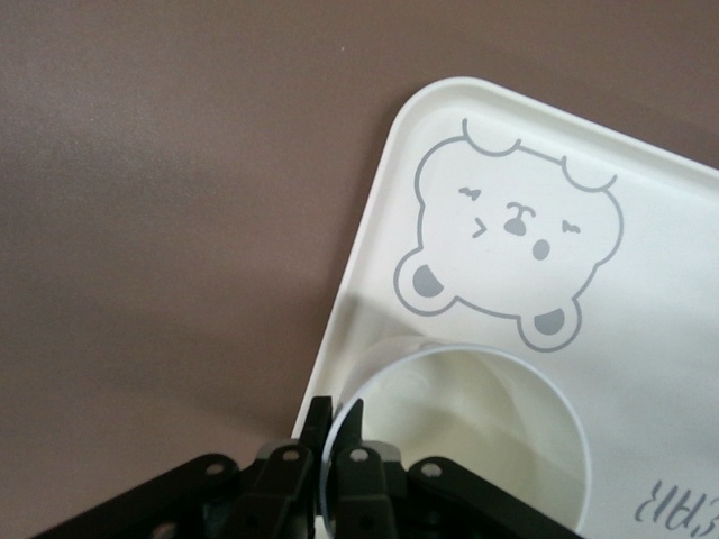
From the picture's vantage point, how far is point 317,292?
0.20m

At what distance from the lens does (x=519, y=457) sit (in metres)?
0.17

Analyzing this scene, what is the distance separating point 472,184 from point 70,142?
0.570 feet

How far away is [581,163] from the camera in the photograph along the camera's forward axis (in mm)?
200

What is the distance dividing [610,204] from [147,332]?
0.22 metres

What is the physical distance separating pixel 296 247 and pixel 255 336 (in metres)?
0.04

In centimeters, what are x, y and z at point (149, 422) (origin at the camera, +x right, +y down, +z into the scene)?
(-9.5, 6.6, 19.4)

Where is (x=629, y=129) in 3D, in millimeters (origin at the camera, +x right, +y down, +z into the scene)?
(125, -68, 203)

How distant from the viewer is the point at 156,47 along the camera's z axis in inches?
7.15

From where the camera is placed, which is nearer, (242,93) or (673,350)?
(242,93)

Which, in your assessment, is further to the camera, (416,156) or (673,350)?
(673,350)

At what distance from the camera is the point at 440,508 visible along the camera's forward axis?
0.333 feet

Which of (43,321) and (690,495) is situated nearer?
(43,321)

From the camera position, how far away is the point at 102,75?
181 mm

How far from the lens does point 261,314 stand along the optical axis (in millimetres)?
194

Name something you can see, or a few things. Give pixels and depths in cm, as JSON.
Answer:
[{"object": "tray", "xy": [675, 247], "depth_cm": 20.7}, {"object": "cup wall", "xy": [483, 438], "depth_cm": 18.5}]

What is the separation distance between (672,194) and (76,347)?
281mm

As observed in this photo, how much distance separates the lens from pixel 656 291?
208mm
